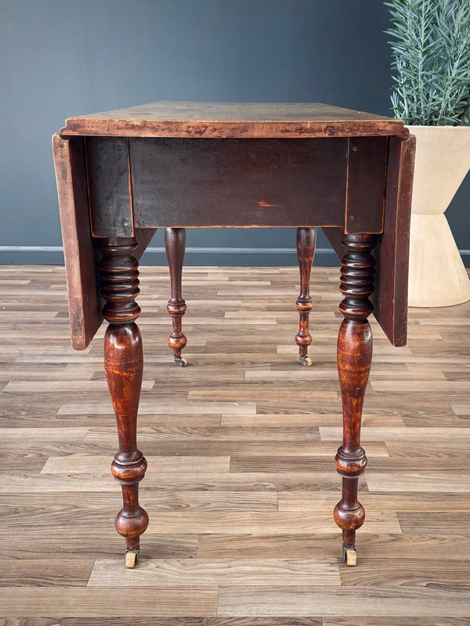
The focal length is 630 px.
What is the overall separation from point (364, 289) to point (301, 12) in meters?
2.56

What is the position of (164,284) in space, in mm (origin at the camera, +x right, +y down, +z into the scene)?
(-345, -141, 3111)

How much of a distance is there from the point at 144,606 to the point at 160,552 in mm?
144

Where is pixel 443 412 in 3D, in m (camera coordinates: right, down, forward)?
(0.58, 0.28, 1.77)

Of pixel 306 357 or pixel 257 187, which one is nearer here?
pixel 257 187

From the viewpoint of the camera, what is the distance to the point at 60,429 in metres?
1.68

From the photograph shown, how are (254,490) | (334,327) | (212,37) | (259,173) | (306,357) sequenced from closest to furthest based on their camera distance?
(259,173), (254,490), (306,357), (334,327), (212,37)

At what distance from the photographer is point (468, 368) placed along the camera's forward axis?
6.81 ft

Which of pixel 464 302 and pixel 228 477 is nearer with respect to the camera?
pixel 228 477

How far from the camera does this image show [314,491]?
4.62 feet

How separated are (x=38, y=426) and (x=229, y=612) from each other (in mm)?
843

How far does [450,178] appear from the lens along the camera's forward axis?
2.65 m

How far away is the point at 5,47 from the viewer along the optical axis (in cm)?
326

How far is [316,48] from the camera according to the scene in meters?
3.21

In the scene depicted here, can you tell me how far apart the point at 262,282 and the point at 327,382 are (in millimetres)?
1226

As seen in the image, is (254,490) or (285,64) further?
(285,64)

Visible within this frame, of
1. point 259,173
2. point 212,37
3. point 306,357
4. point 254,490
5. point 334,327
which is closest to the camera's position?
point 259,173

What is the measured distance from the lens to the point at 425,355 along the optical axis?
218 centimetres

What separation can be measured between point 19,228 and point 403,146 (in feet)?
9.69

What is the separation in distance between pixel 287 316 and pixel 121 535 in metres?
1.50

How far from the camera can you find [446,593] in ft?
3.62

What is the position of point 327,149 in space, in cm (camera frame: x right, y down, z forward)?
(15, -26, 99)

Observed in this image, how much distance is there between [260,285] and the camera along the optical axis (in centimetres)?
308
